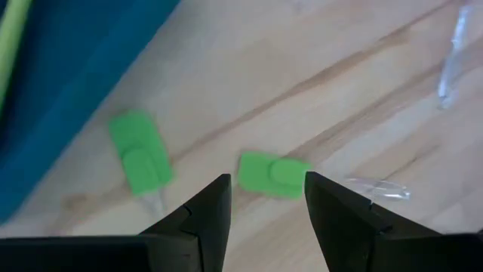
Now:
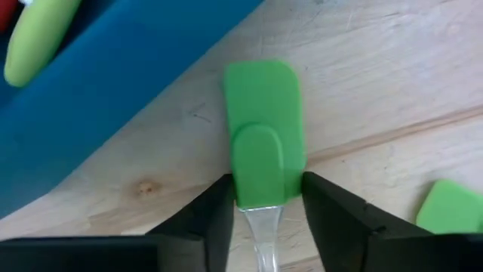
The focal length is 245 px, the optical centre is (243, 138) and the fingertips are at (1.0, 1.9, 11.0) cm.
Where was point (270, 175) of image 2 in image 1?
[147, 175]
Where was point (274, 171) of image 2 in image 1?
[149, 173]
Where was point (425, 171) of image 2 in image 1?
[238, 148]
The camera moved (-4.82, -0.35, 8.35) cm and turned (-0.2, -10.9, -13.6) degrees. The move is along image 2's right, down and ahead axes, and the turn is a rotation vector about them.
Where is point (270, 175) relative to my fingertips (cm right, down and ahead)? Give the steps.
In image 1: (147, 175)
Lens distortion: small
Corrected for the turn = (147, 175) rotated by (0.2, 10.9, 13.6) degrees = (192, 155)
Parallax in x = 192 − 270 = -78 px
Pixels from centre = 192 − 243 = -51 px
Depth = (focal length × move right − pixels from centre × move ahead) / parallax = (245 × (-4.82) − (-51) × 8.35) / (-78) = (-1180.9 − (-425.85)) / (-78) = -755.05 / (-78) = 9.7 cm
Right of the camera = (x − centre x) × depth / focal length = (270 − 243) × 9.7 / 245 = 1.1 cm
Down from the camera = (y − centre y) × depth / focal length = (175 − 138) × 9.7 / 245 = 1.5 cm
Offset = (right, down, depth) − fingertips = (1.1, 1.5, 9.7) − (1.0, 1.9, 11.0) = (0.1, -0.4, -1.3) cm
Would closing now pinch that exact spot? yes
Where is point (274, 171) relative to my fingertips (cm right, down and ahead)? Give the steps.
In image 1: (149, 173)
Lens distortion: small
Corrected for the turn = (149, 173) rotated by (0.2, 10.9, 13.6) degrees = (194, 154)
Parallax in x = 194 − 274 = -80 px
Pixels from centre = 194 − 243 = -49 px
Depth = (focal length × move right − pixels from centre × move ahead) / parallax = (245 × (-4.82) − (-49) × 8.35) / (-80) = (-1180.9 − (-409.15)) / (-80) = -771.75 / (-80) = 9.6 cm
Right of the camera = (x − centre x) × depth / focal length = (274 − 243) × 9.6 / 245 = 1.2 cm
Down from the camera = (y − centre y) × depth / focal length = (171 − 138) × 9.6 / 245 = 1.3 cm
Offset = (right, down, depth) − fingertips = (1.2, 1.3, 9.6) − (1.0, 1.9, 11.0) = (0.2, -0.6, -1.4) cm
Would closing now pinch that exact spot? maybe
